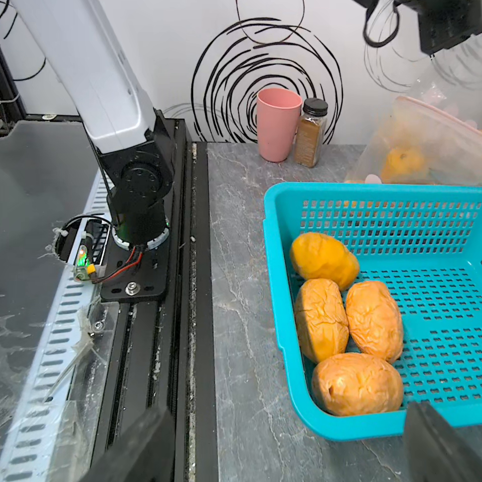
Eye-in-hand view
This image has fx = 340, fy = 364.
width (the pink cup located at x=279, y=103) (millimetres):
69
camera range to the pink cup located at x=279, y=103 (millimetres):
605
